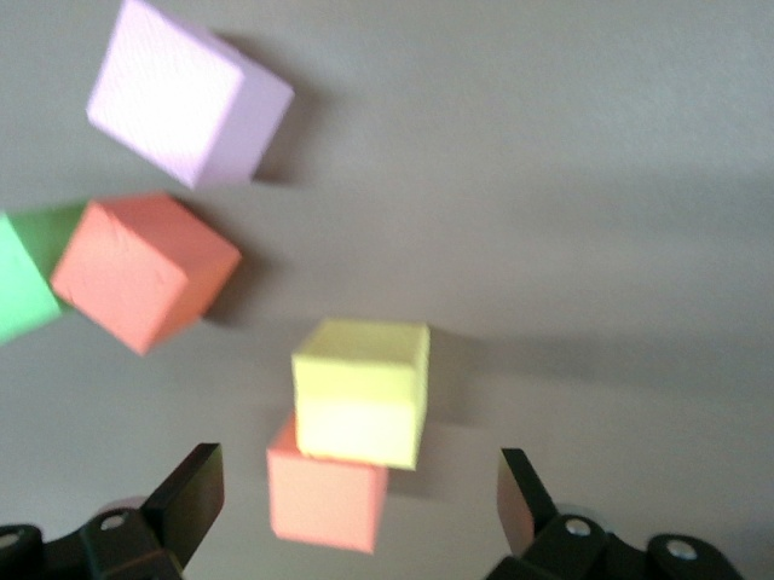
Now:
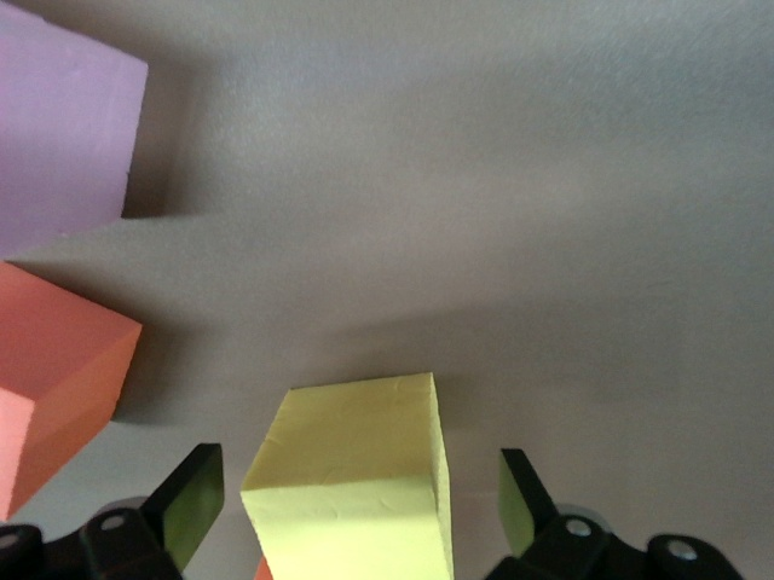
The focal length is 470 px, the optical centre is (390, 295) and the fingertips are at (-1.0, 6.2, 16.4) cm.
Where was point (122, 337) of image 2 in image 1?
[229, 256]
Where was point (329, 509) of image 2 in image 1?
[347, 381]
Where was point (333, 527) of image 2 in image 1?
[347, 396]
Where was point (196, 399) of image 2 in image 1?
[263, 315]
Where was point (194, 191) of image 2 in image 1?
[300, 175]
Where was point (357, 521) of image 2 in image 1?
[363, 396]
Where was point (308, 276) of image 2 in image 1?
[361, 243]
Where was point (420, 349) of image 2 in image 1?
[424, 306]
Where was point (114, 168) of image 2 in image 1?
[254, 148]
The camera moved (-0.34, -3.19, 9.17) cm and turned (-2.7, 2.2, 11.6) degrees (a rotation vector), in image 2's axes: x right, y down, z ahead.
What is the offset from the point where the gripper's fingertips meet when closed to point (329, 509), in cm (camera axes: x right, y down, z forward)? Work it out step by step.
Same point in image 1: (347, 381)
Lens distortion: small
Without the rotation = (347, 381) rotated by (2.7, -2.2, -11.6) degrees = (345, 367)
Parallax in y = 367 - 509 = -142 px
Pixels from centre = 367 - 295 = 72 px
Depth = (focal length * move down - pixels from centre * move ahead) / parallax = (470 * (-3.19) - 72 * 9.17) / (-142) = (-1499.3 - 660.24) / (-142) = -2159.54 / (-142) = 15.2 cm
Right of the camera = (x - centre x) * depth / focal length = (329 - 390) * 15.2 / 470 = -2.0 cm
Down from the camera = (y - centre y) * depth / focal length = (509 - 295) * 15.2 / 470 = 6.9 cm
Offset = (right, down, depth) - fingertips = (-2.0, 6.9, 15.2) - (-1.0, 6.2, 16.4) = (-1.0, 0.7, -1.2) cm
Between the fingers? yes
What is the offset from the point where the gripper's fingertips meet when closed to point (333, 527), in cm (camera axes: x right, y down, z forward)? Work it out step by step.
Same point in image 1: (347, 396)
Lens distortion: small
Without the rotation = (347, 396) rotated by (2.7, -2.2, -11.6) degrees = (348, 382)
Parallax in y = 382 - 527 = -145 px
Pixels from centre = 382 - 295 = 87 px
Depth = (focal length * move down - pixels from centre * move ahead) / parallax = (470 * (-3.19) - 87 * 9.17) / (-145) = (-1499.3 - 797.79) / (-145) = -2297.09 / (-145) = 15.8 cm
Right of the camera = (x - centre x) * depth / focal length = (333 - 390) * 15.8 / 470 = -1.9 cm
Down from the camera = (y - centre y) * depth / focal length = (527 - 295) * 15.8 / 470 = 7.8 cm
Offset = (right, down, depth) - fingertips = (-1.9, 7.8, 15.8) - (-1.0, 6.2, 16.4) = (-0.9, 1.6, -0.6) cm
Between the fingers? maybe
